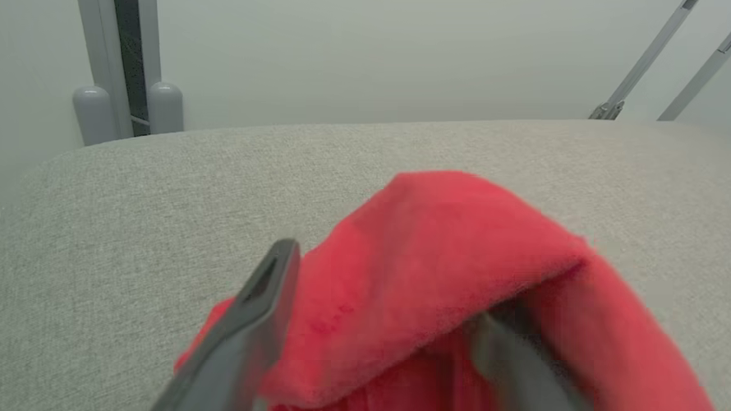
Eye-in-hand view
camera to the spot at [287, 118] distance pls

64.2 cm

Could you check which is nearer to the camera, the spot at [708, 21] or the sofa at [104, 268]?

the sofa at [104, 268]

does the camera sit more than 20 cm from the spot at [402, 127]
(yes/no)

yes

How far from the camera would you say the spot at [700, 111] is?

87.7 cm

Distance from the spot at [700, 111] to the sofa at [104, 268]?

114.7 cm

